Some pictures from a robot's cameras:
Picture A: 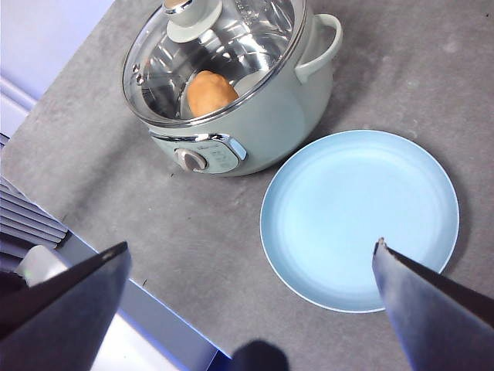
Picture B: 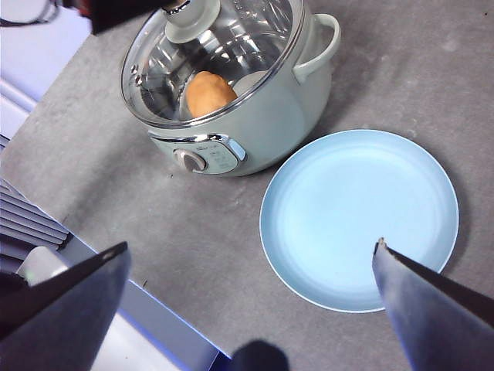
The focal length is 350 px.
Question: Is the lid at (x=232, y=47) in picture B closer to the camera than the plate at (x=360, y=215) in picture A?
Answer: No

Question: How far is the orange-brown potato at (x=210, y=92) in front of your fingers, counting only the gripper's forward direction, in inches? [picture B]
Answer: 12.1 in

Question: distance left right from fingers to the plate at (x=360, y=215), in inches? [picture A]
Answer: Right 4.7 in

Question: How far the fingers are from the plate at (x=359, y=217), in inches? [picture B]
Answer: 10.8 in

